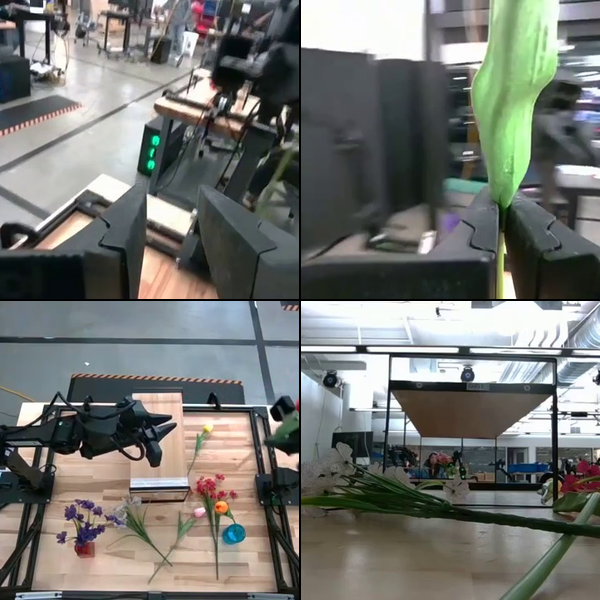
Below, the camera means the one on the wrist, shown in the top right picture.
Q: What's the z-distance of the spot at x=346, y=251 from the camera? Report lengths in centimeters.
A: Roughly 250.0 centimeters.
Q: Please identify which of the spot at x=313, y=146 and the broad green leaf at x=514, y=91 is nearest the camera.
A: I'd say the broad green leaf at x=514, y=91.
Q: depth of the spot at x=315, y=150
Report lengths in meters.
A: 2.425 meters, roughly.
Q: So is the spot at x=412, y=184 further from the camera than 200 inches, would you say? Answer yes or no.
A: No
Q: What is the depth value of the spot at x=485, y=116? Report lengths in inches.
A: Looks like 3.6 inches.
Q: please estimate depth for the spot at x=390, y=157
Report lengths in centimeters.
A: Roughly 299.1 centimeters from the viewpoint.
